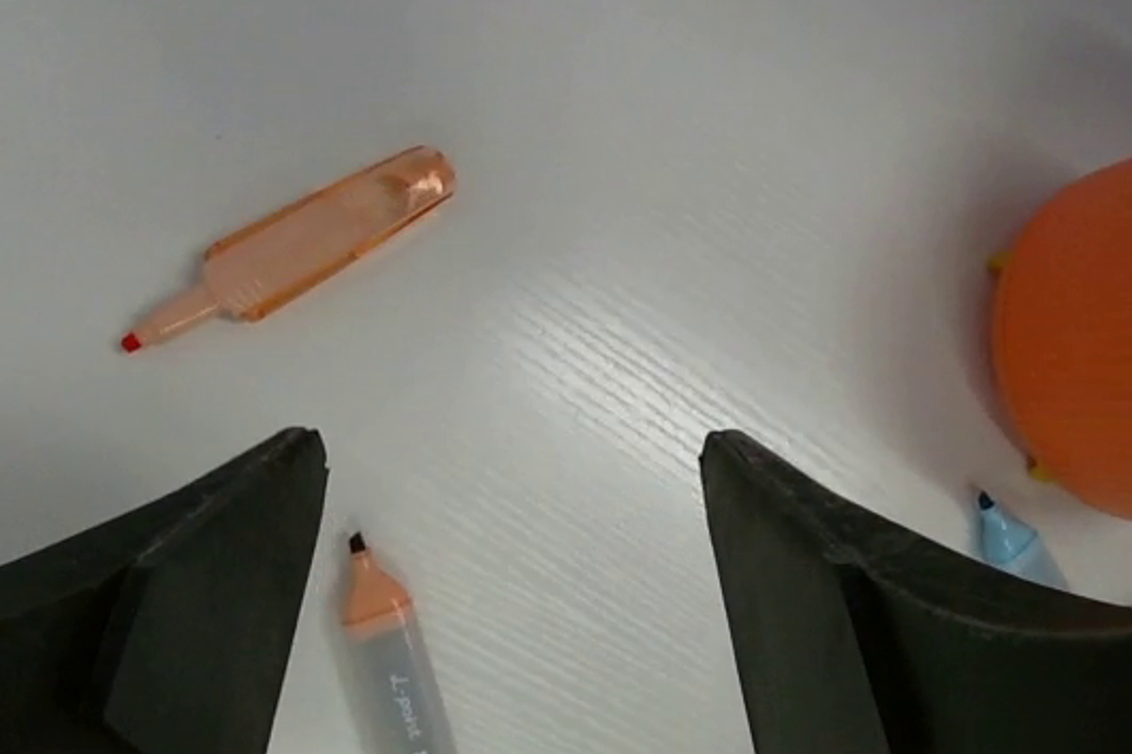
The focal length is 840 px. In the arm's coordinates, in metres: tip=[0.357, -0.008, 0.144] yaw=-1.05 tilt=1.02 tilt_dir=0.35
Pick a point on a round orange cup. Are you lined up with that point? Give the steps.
Round orange cup: at (1109, 283)
Spot straight below the gripper: (421, 446)
Offset right in the picture ~ 0.214 m
Offset up in the picture ~ 0.051 m
Picture right, in the arm's axes = (cos(yaw), sin(yaw)) = (cos(-1.05), sin(-1.05)) = (0.498, -0.867)
Picture up, in the arm's axes = (-sin(yaw), cos(yaw)) = (0.867, 0.498)
Move = offset right * picture right + offset up * picture up = 0.214 * (0.498, -0.867) + 0.051 * (0.867, 0.498) = (0.151, -0.160) m
Target = tip + move = (0.357, -0.008) + (0.151, -0.160) = (0.508, -0.168) m
Length of the move = sqrt(0.151**2 + (-0.160)**2) = 0.220 m
Lined up (within 0.02 m)? 0.220 >= 0.02, so no
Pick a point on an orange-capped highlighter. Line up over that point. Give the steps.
Orange-capped highlighter: at (304, 244)
Spot straight below the gripper: (421, 446)
Offset right in the picture ~ -0.039 m
Offset up in the picture ~ 0.064 m
Picture right, in the arm's axes = (cos(yaw), sin(yaw)) = (cos(-1.05), sin(-1.05)) = (0.498, -0.867)
Picture up, in the arm's axes = (-sin(yaw), cos(yaw)) = (0.867, 0.498)
Move = offset right * picture right + offset up * picture up = -0.039 * (0.498, -0.867) + 0.064 * (0.867, 0.498) = (0.036, 0.066) m
Target = tip + move = (0.357, -0.008) + (0.036, 0.066) = (0.393, 0.058) m
Length of the move = sqrt(0.036**2 + 0.066**2) = 0.075 m
Lined up already (within 0.02 m)? 0.075 >= 0.02, so no
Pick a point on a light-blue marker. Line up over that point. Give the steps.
Light-blue marker: at (1011, 545)
Spot straight below the gripper: (421, 446)
Offset right in the picture ~ 0.229 m
Offset up in the picture ~ -0.040 m
Picture right, in the arm's axes = (cos(yaw), sin(yaw)) = (cos(-1.05), sin(-1.05)) = (0.498, -0.867)
Picture up, in the arm's axes = (-sin(yaw), cos(yaw)) = (0.867, 0.498)
Move = offset right * picture right + offset up * picture up = 0.229 * (0.498, -0.867) + (-0.040) * (0.867, 0.498) = (0.079, -0.218) m
Target = tip + move = (0.357, -0.008) + (0.079, -0.218) = (0.436, -0.226) m
Length of the move = sqrt(0.079**2 + (-0.218)**2) = 0.232 m
Lined up already (within 0.02 m)? 0.232 >= 0.02, so no
